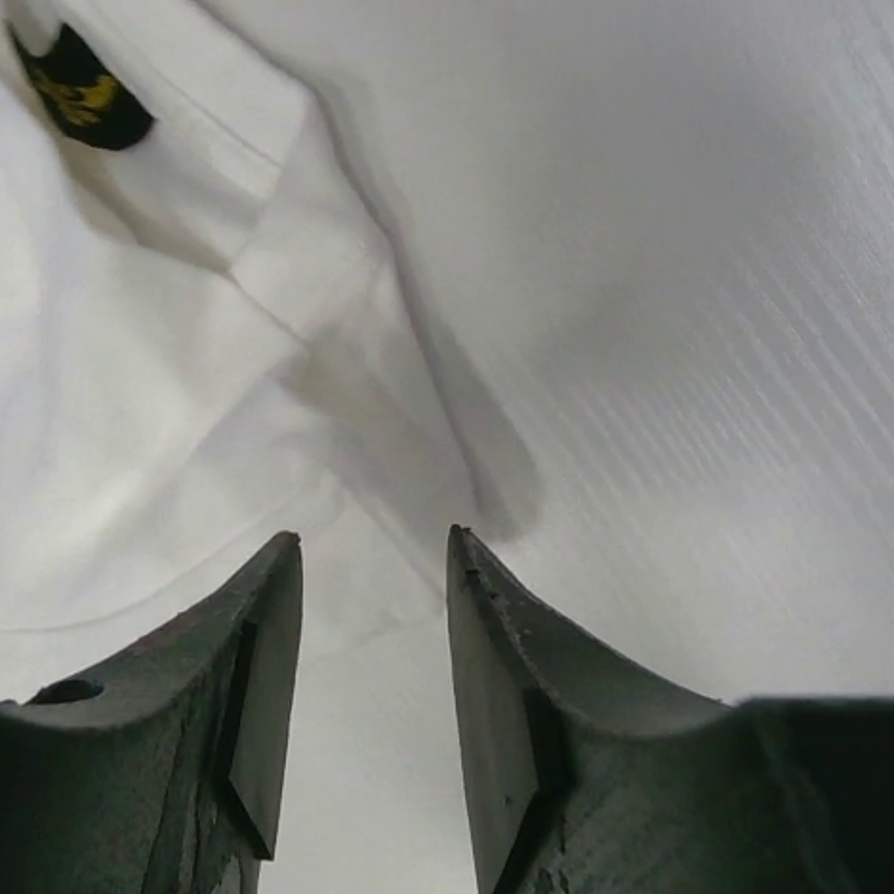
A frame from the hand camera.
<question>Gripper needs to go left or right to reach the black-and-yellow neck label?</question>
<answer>left</answer>
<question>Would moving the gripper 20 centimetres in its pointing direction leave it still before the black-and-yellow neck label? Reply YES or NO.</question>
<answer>NO</answer>
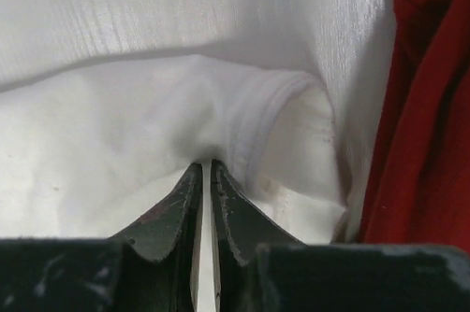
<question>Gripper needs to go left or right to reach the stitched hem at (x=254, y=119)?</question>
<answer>right</answer>
